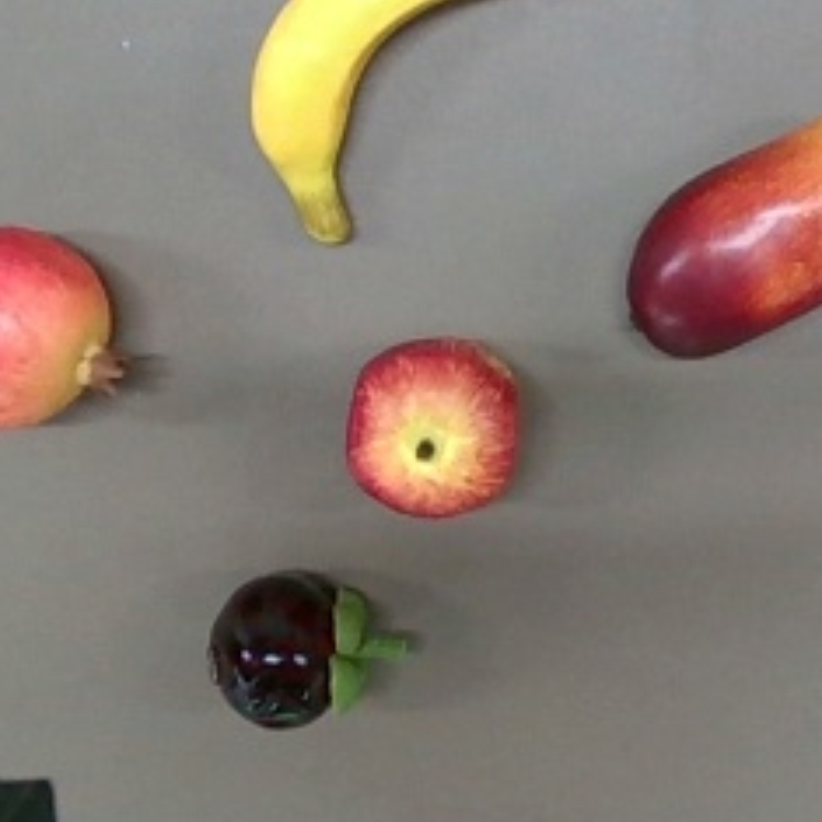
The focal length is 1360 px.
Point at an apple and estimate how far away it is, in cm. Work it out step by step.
Pixel: (431, 424)
Opposite edges: (435, 341), (435, 515)
Span in the image = 515 − 341 = 174 px
True span ≈ 6.6 cm
Depth = focal length × true span ÷ span in the image = 1360 × 6.6 ÷ 174 = 51.6 cm
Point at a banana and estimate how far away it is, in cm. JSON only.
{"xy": [414, 1], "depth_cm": 50.8}
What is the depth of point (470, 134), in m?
0.545
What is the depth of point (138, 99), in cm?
54.6
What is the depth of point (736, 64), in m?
0.537
